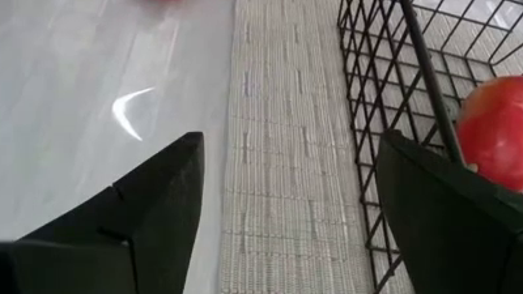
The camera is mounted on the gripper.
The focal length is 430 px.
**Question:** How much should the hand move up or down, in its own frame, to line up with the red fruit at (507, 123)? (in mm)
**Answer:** 60 mm down.

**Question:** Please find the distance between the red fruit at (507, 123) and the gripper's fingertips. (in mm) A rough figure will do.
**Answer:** About 214 mm.

